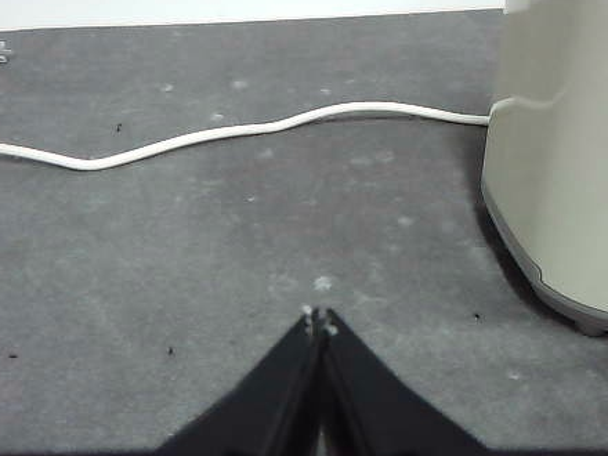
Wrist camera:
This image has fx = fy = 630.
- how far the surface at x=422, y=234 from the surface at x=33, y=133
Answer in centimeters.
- about 31.4 centimeters
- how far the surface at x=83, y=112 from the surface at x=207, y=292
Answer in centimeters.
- about 26.6 centimeters
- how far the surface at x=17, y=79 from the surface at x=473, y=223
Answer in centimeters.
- about 45.0 centimeters
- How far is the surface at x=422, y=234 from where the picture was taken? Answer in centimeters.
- about 36.5 centimeters
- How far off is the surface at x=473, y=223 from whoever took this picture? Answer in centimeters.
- about 37.0 centimeters
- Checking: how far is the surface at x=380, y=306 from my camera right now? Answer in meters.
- about 0.316 meters
